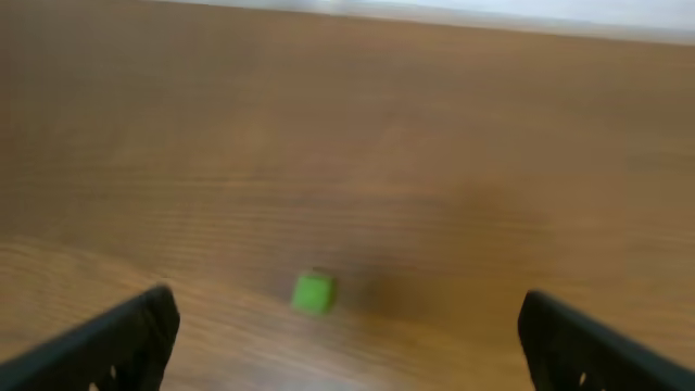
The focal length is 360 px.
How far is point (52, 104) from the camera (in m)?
0.46
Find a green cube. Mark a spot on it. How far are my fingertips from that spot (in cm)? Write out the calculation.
Where the fingertips would meet: at (349, 304), depth ≈ 9.8 cm
Green cube: at (313, 293), depth ≈ 30.5 cm
Ahead = object depth − fingertip depth = 30.5 − 9.8 = 20.7 cm
Right of the fingertips ≈ -3.0 cm
Down from the fingertips ≈ 5.2 cm
Total distance = √(ahead² + right² + down²) = √(20.7² + (-3.0)² + 5.2²) = 21.6 cm
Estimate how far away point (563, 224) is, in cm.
33.8
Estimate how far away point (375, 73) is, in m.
0.45
